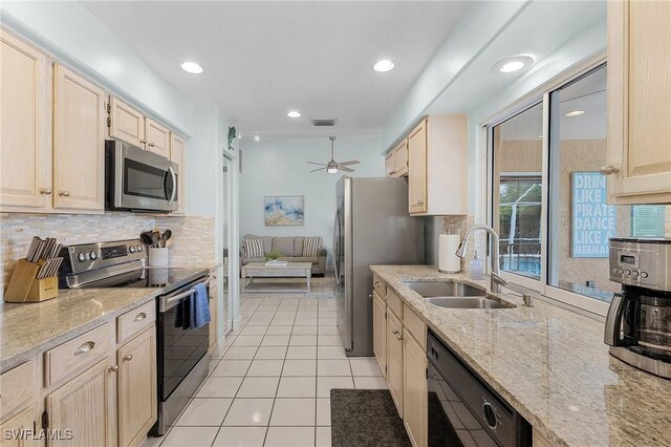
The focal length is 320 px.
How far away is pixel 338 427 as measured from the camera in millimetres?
2031

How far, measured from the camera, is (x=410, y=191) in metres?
2.96

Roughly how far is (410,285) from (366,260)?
85 cm

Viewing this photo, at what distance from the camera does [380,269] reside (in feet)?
9.22

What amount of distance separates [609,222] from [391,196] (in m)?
1.82

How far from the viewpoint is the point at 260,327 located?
12.8 feet

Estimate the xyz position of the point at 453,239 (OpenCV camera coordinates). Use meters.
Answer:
(0.93, 0.13, 2.52)

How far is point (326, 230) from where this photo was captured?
7.76 m

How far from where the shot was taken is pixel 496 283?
183 centimetres

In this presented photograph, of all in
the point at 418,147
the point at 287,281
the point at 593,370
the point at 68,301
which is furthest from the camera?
the point at 287,281

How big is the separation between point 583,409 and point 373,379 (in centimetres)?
215

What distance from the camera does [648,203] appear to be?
828 millimetres

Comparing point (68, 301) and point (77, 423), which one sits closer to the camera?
point (77, 423)

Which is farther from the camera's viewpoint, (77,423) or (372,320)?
(372,320)

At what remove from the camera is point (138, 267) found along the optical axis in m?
2.74

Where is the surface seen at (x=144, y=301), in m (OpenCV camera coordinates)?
(-1.06, 0.43, 1.77)

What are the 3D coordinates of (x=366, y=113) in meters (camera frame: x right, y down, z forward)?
(0.34, -1.22, 3.54)

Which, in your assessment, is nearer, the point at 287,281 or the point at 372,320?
the point at 372,320

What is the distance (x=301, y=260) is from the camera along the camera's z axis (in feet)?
22.8

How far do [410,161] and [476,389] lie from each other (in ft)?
7.44

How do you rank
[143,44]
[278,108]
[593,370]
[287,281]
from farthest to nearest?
[287,281], [278,108], [143,44], [593,370]

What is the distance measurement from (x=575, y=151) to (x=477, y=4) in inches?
36.7

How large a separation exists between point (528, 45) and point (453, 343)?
1447mm
